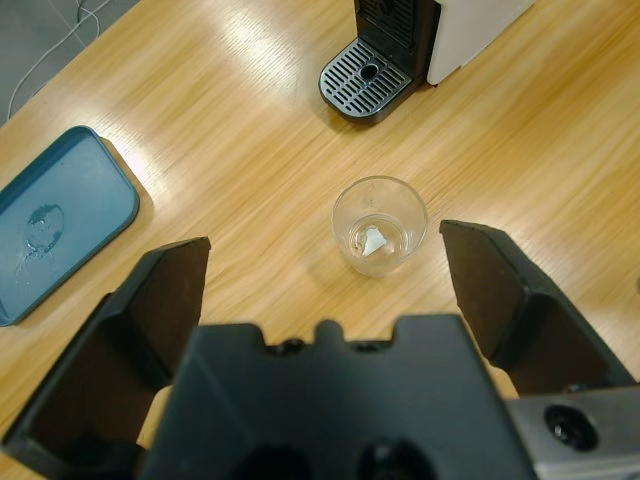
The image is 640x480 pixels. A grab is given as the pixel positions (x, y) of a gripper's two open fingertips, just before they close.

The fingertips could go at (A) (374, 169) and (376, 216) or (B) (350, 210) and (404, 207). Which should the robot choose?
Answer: A

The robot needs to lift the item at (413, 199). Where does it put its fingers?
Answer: [[328, 214], [432, 223]]

